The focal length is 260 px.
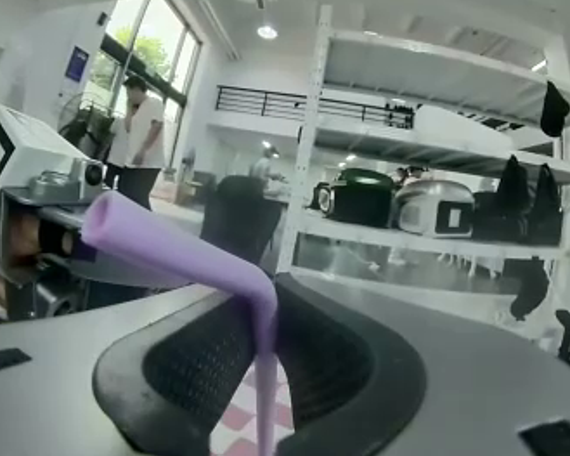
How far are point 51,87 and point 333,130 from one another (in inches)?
129.92

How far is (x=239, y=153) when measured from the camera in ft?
20.006

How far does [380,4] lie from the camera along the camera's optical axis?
4.319 ft

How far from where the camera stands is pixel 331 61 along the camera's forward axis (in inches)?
44.80

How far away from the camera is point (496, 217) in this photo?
114.0 cm

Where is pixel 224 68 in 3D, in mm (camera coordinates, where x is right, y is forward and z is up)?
(-1552, 5536, 3889)

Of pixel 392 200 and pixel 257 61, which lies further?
pixel 257 61

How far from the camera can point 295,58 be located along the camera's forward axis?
5248 millimetres

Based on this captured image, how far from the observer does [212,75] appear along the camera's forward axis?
5.467 meters

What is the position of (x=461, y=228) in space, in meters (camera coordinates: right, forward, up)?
(0.813, 1.110, -0.042)

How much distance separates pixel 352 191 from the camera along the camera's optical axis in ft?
3.763

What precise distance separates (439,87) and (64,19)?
3859mm

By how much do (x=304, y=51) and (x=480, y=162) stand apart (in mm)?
5518

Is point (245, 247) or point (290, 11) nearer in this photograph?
point (245, 247)

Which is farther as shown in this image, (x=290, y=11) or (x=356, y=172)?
(x=290, y=11)

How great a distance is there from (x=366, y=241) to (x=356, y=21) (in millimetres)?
5023

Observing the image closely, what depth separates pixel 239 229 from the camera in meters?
1.547
